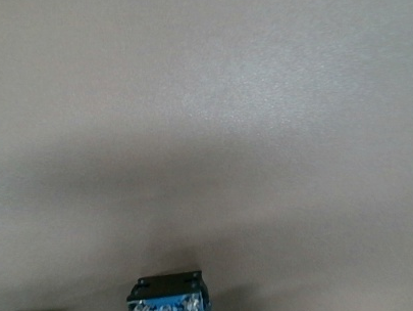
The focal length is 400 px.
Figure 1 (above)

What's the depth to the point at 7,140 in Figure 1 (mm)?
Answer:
It's about 189 millimeters away.
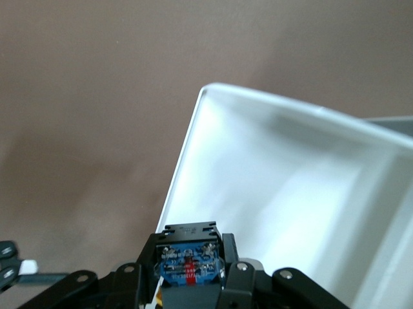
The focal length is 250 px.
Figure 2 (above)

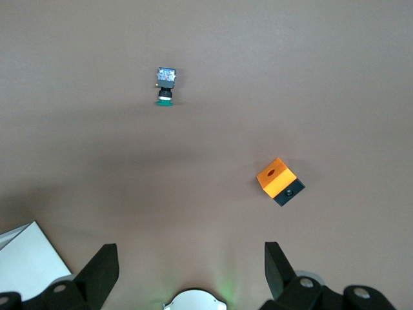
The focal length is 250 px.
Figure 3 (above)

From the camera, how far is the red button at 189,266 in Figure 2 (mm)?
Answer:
It's about 135 millimeters away.
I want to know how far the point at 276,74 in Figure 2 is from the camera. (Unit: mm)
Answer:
Depth: 342 millimeters.
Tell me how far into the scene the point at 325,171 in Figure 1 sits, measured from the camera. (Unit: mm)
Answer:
Roughly 189 millimeters from the viewpoint.
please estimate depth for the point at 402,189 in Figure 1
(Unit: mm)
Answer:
190 millimeters.
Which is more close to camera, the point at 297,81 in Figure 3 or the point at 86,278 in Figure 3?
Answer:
The point at 86,278 in Figure 3 sits closer.
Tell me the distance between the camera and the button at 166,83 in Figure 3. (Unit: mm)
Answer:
Roughly 528 millimeters from the viewpoint.
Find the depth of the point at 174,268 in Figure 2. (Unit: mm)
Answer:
Approximately 135 millimeters.
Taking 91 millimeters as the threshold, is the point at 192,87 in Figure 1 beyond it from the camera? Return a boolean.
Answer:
True
